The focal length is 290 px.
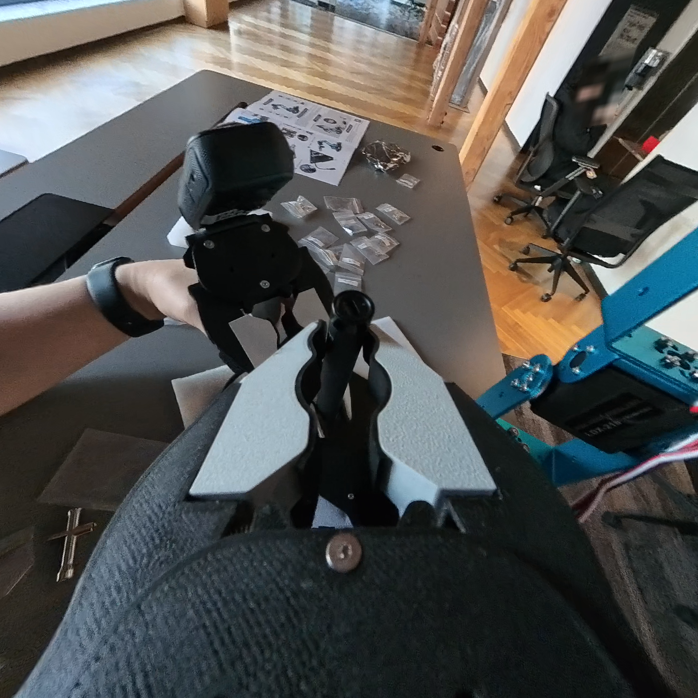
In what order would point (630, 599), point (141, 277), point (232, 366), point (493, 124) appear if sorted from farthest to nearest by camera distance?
1. point (493, 124)
2. point (630, 599)
3. point (141, 277)
4. point (232, 366)

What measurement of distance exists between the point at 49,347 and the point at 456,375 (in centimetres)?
41.2

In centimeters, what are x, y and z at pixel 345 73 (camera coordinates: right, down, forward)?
(-5.9, -423.0, 450.4)

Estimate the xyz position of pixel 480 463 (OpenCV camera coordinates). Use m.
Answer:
(0.031, 0.027, 0.069)

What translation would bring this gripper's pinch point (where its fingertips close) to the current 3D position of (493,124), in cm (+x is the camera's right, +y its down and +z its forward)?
(112.4, -173.8, 212.8)

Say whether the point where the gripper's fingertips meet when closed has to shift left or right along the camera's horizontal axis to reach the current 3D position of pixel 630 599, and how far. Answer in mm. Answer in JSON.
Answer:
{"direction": "right", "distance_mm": 1201}

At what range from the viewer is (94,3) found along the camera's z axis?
3130 millimetres

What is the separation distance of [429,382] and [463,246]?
0.56 metres

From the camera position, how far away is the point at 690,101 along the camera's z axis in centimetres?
379.3

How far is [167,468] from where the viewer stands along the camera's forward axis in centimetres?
6.9

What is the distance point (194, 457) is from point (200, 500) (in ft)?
0.04

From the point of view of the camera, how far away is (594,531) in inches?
54.41

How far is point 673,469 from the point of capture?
168.4 centimetres

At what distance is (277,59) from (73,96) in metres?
2.95

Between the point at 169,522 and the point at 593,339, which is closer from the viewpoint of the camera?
the point at 169,522

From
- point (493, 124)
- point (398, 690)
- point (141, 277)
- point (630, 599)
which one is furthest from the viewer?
point (493, 124)

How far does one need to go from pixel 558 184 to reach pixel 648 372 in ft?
10.97

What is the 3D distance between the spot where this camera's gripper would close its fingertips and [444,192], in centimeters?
68.6

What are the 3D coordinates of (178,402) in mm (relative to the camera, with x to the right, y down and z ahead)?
(-169, 53, 291)

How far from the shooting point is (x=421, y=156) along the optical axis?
78.5 cm

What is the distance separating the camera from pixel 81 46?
10.132 ft

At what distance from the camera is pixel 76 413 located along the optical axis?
0.27m

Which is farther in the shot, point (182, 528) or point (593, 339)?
point (593, 339)

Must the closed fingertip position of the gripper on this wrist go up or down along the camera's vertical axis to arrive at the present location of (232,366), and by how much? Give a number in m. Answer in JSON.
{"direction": "down", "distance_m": 0.026}

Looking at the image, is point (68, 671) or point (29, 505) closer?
point (68, 671)

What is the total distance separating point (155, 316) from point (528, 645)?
0.977 feet

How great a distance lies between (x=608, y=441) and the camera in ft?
0.42
